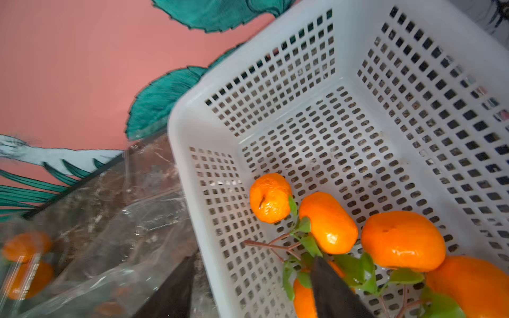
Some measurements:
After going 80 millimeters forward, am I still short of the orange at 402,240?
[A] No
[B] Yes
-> A
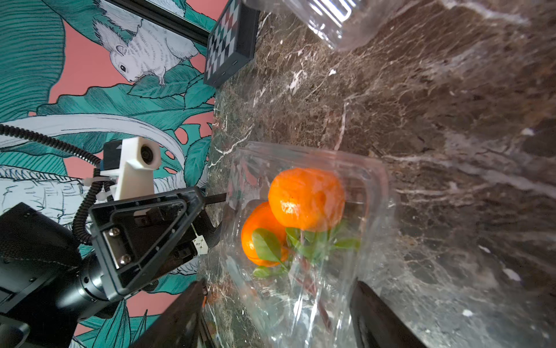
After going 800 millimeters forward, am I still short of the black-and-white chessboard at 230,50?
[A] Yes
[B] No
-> B
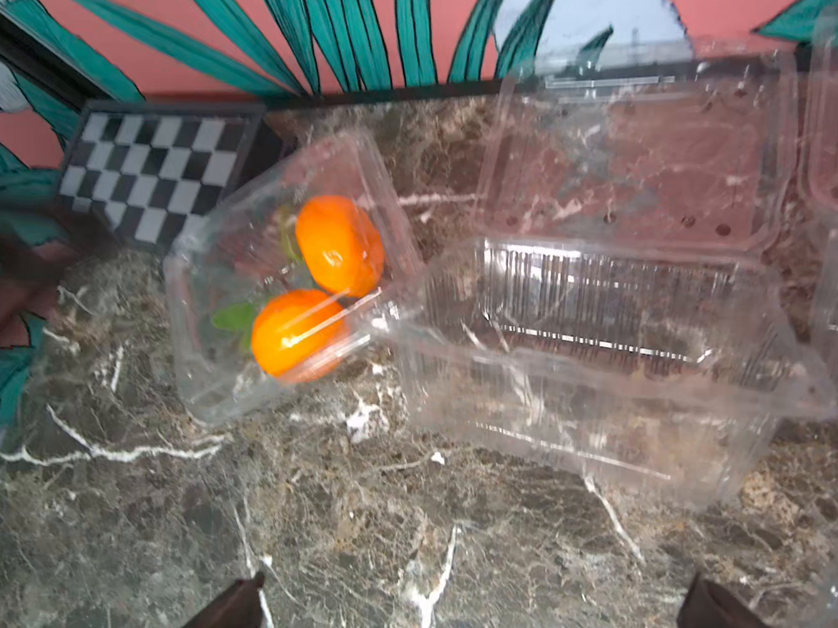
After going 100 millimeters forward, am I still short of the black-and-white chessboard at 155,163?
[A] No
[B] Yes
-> B
